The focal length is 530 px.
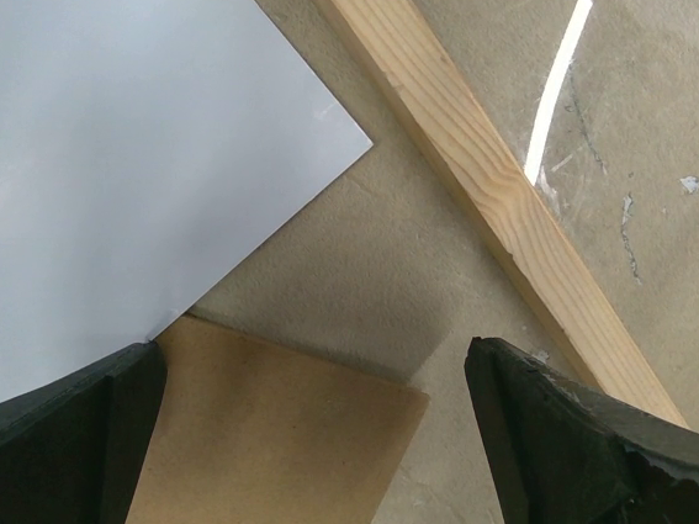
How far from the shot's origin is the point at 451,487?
183 mm

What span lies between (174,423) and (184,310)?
0.118 ft

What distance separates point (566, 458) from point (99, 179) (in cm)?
12.9

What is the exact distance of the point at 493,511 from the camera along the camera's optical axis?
0.618 ft

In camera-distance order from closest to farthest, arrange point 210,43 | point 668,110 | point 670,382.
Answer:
point 210,43 < point 668,110 < point 670,382

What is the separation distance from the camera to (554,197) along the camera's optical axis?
0.525 ft

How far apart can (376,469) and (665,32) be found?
0.518ft

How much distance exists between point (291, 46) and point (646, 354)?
15.1 cm

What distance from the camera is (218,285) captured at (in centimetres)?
15.3

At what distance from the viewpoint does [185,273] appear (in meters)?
0.151

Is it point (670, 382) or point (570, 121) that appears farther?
point (670, 382)

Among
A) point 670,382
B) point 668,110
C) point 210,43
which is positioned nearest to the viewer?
point 210,43

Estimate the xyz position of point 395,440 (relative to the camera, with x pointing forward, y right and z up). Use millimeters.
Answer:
(169, 14, -57)

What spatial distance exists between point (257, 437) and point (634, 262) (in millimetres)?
132

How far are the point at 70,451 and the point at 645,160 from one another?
0.169 meters

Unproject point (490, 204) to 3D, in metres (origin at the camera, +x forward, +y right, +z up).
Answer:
(0.146, 0.039, 0.016)

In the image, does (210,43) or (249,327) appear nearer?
(210,43)

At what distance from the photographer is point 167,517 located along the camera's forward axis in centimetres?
16.7

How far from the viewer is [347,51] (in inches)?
5.60

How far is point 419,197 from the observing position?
6.11 inches

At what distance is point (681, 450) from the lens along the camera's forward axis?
0.073 meters

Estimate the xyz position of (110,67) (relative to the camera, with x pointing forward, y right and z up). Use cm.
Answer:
(13.5, -6.2, 5.0)
